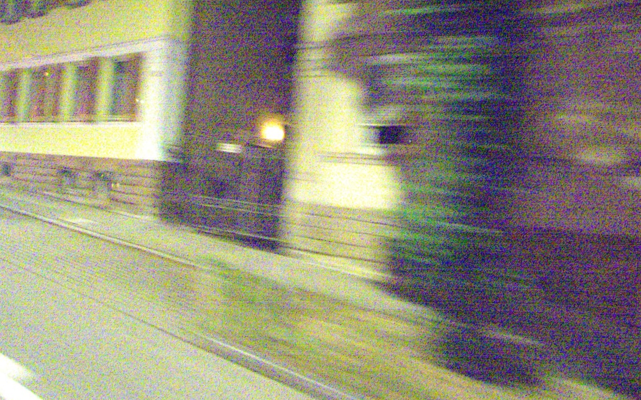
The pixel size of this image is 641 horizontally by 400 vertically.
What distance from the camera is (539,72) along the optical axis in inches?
148

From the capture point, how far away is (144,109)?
1092 cm

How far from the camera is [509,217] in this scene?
3.83 meters

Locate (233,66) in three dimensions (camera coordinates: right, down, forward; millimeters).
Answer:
(-2240, -3325, 12429)

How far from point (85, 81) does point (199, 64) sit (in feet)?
10.2

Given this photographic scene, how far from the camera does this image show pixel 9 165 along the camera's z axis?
14175 mm

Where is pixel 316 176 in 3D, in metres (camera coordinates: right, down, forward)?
(-0.07, -0.39, 8.32)

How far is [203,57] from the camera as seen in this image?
1155 cm

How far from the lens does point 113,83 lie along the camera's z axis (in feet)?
39.7

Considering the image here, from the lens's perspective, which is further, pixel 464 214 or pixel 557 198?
pixel 557 198

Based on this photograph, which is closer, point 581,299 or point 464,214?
point 464,214

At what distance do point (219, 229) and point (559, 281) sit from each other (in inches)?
272

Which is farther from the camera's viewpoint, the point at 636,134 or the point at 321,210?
the point at 321,210

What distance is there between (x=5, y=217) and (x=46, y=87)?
5089 mm

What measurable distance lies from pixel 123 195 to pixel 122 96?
106 inches

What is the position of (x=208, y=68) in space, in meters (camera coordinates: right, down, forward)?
(-2.73, -3.09, 11.69)

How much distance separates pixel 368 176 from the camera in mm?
7815

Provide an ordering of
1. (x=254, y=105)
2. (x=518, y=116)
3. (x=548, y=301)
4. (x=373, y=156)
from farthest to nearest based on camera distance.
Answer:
(x=254, y=105) > (x=373, y=156) > (x=548, y=301) > (x=518, y=116)

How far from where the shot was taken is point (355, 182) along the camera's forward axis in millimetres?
7937

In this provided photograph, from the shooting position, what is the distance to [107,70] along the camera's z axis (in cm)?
1190

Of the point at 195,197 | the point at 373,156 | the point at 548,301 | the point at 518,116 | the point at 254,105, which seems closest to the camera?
the point at 518,116

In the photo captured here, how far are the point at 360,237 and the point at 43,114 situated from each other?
10304mm

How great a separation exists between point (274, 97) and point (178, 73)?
11.7ft
